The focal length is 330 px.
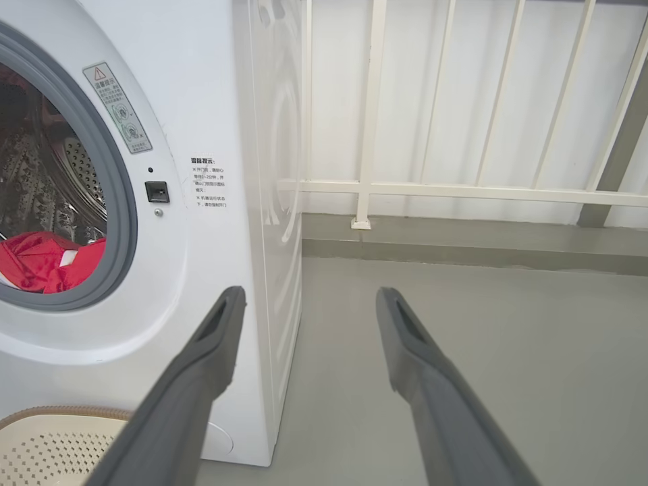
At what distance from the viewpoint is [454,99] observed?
1.209 m

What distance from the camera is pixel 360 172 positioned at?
1.211m

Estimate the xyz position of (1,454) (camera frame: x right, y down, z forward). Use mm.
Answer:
(-457, 299, 397)

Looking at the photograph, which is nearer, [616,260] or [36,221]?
[36,221]

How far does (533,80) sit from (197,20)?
1259 mm

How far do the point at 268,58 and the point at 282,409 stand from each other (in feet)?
1.834

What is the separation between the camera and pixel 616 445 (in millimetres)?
573

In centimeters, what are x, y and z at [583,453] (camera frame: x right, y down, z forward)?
(44.9, 36.3, 55.9)

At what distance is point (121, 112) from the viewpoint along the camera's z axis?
0.294 metres

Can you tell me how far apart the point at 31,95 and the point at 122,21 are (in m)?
0.559

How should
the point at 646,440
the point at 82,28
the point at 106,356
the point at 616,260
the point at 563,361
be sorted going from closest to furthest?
1. the point at 82,28
2. the point at 106,356
3. the point at 646,440
4. the point at 563,361
5. the point at 616,260

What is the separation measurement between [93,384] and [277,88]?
0.469 m

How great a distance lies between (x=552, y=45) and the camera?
3.681 feet

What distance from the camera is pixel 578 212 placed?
1.366m

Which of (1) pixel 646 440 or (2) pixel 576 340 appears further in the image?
(2) pixel 576 340

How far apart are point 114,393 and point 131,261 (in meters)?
0.216

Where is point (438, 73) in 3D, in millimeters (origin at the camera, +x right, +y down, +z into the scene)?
(363, -544, 1128)

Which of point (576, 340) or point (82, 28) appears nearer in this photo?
point (82, 28)

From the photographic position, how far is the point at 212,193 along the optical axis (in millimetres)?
303

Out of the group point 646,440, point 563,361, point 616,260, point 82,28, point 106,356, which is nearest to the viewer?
point 82,28

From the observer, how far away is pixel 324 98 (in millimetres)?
1216

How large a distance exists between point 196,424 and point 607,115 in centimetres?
160.6

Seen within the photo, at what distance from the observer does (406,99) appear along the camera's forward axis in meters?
1.225
